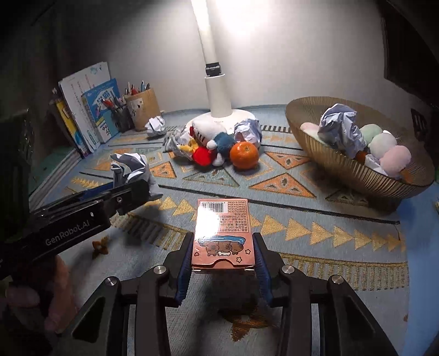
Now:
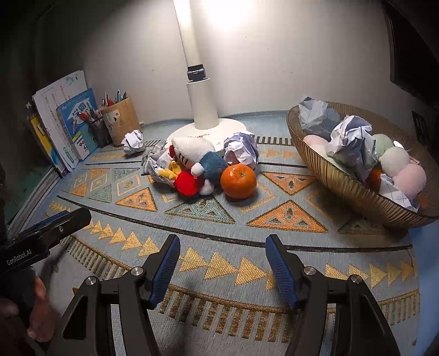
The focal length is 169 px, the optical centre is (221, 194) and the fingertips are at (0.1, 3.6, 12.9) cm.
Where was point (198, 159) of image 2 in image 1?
[213, 137]
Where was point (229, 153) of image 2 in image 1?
[237, 134]
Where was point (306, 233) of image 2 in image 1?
[297, 197]
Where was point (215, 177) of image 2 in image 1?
[226, 151]
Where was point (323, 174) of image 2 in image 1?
[311, 150]
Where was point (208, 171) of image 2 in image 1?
[220, 146]
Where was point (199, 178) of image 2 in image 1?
[213, 152]
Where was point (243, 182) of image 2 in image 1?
[247, 154]
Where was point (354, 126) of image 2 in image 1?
[335, 112]
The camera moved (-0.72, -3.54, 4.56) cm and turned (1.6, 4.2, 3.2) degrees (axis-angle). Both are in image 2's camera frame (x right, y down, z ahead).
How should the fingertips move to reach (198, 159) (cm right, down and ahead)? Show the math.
In image 1: (213, 137)
Lens distortion: too large to triangulate
Depth ≈ 19.6 cm
Right of the camera = (x - centre x) · depth / focal length = (198 - 221) · 19.6 / 169 = -2.7 cm
Down from the camera = (y - centre y) · depth / focal length = (159 - 194) · 19.6 / 169 = -4.1 cm
Offset = (right, down, depth) - fingertips = (-2.7, -4.1, 19.6) - (0.1, 3.6, 12.9) = (-2.8, -7.7, 6.7) cm
Between the fingers? no
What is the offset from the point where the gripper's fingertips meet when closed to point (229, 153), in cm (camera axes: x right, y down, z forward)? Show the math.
In image 1: (237, 134)
Lens distortion: too large to triangulate
Depth ≈ 20.3 cm
Right of the camera = (x - centre x) · depth / focal length = (229 - 221) · 20.3 / 169 = 1.0 cm
Down from the camera = (y - centre y) · depth / focal length = (153 - 194) · 20.3 / 169 = -4.9 cm
Offset = (right, down, depth) - fingertips = (1.0, -4.9, 20.3) - (0.1, 3.6, 12.9) = (0.9, -8.5, 7.4) cm
Between the fingers? no
